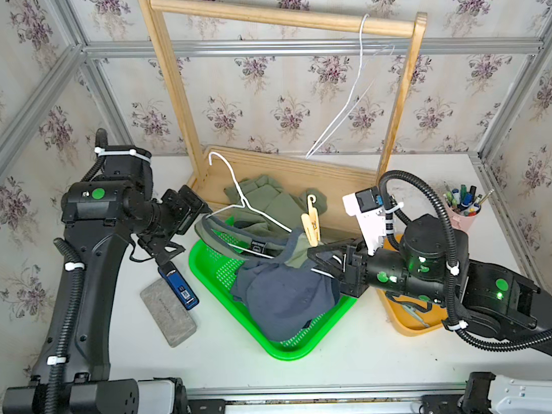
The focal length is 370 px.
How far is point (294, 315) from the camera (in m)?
0.804
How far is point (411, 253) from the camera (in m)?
0.424
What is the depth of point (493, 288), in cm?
44.3
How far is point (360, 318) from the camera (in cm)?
88.4
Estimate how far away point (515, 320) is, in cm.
42.0
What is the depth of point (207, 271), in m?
0.955
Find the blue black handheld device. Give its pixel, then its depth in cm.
(190, 302), 88.3 cm
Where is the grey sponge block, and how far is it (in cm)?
(176, 324), 84.2 cm
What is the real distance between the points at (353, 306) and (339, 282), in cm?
30.3
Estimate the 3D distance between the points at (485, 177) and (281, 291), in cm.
80.0
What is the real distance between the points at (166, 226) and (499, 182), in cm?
107.6
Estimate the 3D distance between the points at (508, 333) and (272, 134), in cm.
92.5
